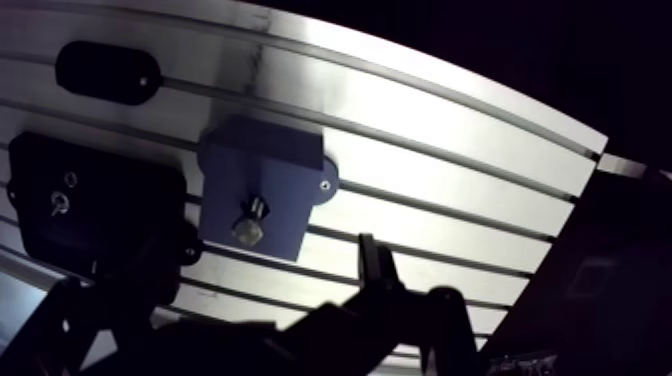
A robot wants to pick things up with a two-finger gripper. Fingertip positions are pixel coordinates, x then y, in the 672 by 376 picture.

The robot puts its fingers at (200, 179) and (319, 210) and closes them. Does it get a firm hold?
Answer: Yes

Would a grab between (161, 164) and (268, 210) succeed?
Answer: No

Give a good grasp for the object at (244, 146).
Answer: [[198, 179], [321, 208]]

